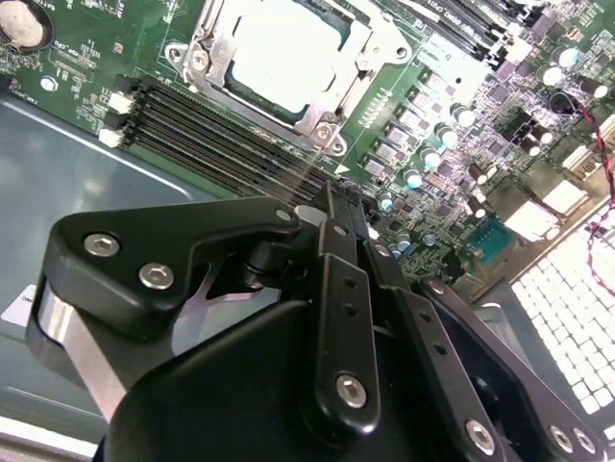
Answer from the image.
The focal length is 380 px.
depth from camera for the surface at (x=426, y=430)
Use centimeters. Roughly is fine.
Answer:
7 centimeters
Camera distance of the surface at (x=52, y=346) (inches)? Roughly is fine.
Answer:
3 inches
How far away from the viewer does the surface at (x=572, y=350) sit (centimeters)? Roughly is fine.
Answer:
16 centimeters
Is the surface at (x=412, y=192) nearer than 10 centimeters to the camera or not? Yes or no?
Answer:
no
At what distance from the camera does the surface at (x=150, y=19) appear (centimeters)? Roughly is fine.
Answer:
18 centimeters
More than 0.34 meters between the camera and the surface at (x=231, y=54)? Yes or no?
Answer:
no
